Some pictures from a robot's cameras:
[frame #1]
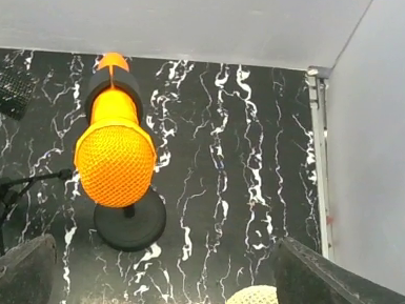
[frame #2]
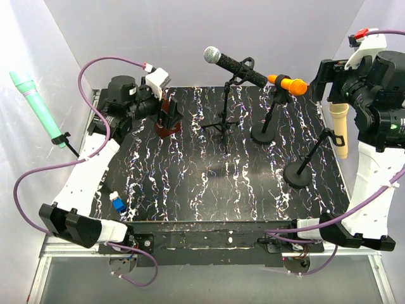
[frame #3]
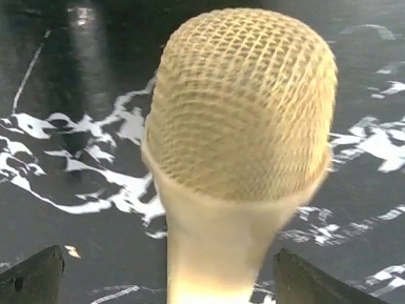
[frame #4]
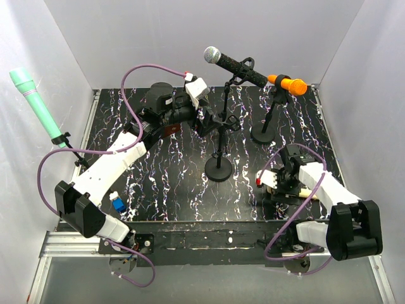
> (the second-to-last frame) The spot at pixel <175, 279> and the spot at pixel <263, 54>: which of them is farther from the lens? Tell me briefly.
The farther one is the spot at pixel <175, 279>.
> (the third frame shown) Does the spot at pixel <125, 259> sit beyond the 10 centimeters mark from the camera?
yes
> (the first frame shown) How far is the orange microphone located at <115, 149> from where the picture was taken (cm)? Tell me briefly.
I'd say 23.0 centimeters.
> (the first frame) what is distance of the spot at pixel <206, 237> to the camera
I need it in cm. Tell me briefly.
About 62.6 centimeters from the camera.
